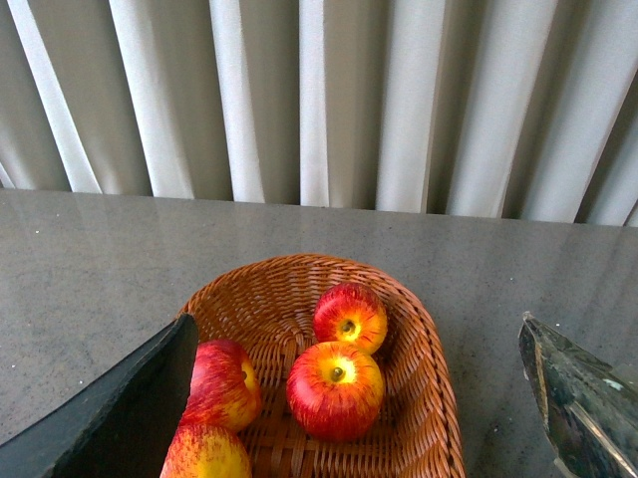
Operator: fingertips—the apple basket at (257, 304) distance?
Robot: 33.4cm
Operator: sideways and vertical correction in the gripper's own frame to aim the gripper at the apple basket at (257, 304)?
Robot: 7.3cm to the left, 19.8cm down
